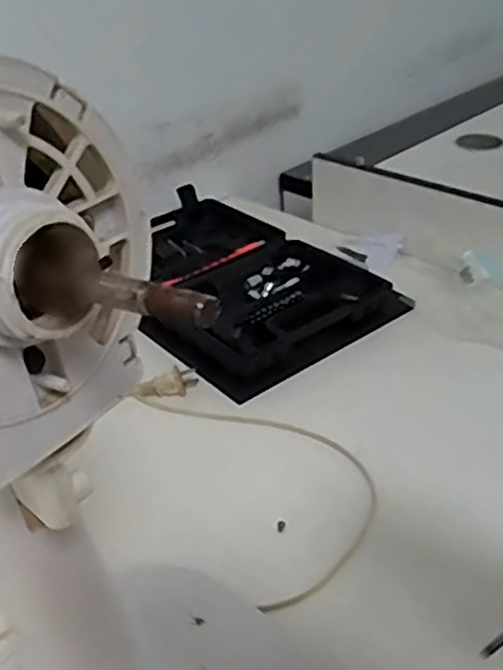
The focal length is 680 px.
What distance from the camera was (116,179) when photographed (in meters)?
0.212

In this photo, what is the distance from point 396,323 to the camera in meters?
0.747

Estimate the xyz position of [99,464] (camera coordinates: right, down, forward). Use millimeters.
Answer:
(-128, 109, 572)

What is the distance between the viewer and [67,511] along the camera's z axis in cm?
24.2

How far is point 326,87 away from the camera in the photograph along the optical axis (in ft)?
4.651

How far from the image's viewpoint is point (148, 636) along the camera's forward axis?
1.263 feet

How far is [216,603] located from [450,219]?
546mm

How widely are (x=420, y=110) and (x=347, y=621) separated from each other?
120.1cm

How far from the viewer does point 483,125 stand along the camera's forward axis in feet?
3.870

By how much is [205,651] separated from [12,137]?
30.0cm

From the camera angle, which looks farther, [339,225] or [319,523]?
[339,225]

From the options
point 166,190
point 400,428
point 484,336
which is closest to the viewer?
point 400,428

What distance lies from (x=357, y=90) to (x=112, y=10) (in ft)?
2.105

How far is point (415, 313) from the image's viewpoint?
28.98 inches

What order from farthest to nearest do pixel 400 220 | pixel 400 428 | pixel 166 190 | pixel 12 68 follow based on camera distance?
pixel 166 190, pixel 400 220, pixel 400 428, pixel 12 68

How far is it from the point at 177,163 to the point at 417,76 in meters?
0.621

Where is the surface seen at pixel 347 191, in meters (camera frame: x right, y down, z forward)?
(0.123, -0.182, 0.889)

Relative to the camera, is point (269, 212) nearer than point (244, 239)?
No

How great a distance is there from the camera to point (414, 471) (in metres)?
0.521

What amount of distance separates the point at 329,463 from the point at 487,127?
0.840 m

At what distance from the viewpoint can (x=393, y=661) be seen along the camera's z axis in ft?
1.347

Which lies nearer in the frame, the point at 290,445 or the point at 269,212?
the point at 290,445

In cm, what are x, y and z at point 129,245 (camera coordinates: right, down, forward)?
(-3.8, -2.8, 22.2)
